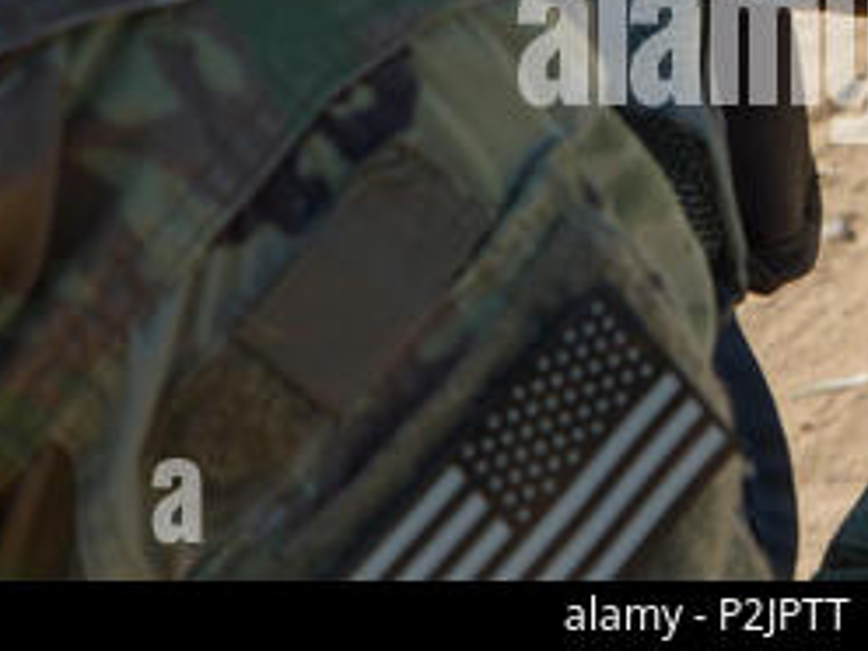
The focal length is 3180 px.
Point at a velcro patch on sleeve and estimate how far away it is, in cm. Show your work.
Pixel: (558, 463)
Opposite edges: (355, 579), (680, 376)
Span in pixels = √((680 - 355)² + (579 - 376)²) = 383 px
Physical span ≈ 7.8 cm
Depth = focal length · physical span / span in pixels = 3180 · 7.8 / 383 = 64.8 cm
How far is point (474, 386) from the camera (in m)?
0.637
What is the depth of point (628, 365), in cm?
64.5
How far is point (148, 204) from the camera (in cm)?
61.4
